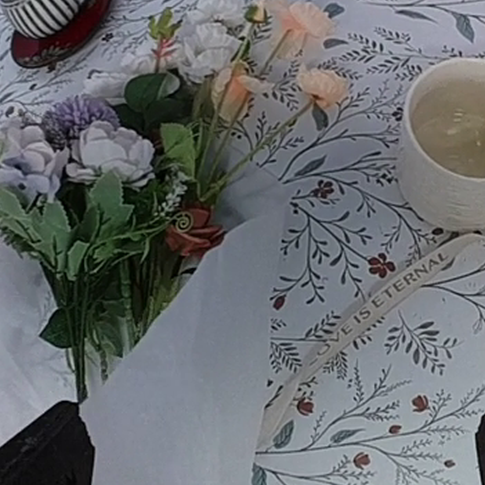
If you trim the photo inward from its right edge, which gets cut off first, the flowers at (126, 178) or the cream mug at (477, 144)?
the cream mug
As seen from the camera, a string stretched from the cream mug at (477, 144) to the gripper would run in which direction, right or left?
left
Looking from the camera, where would a wedge on the flowers at (126, 178) stop it from drifting sideways into the loose cream ribbon at (430, 268), right or left?
right
Measuring in pixels up from the bottom edge of the photo, is the cream mug at (477, 144) at a lesser height than the loose cream ribbon at (430, 268)?
no
If the photo were rotated 180 degrees, which side would the loose cream ribbon at (430, 268) end up on, right or left?
left
With a gradient filter shading the lower part of the frame, which of the cream mug at (477, 144) or the loose cream ribbon at (430, 268) receives heavier shading?
the loose cream ribbon
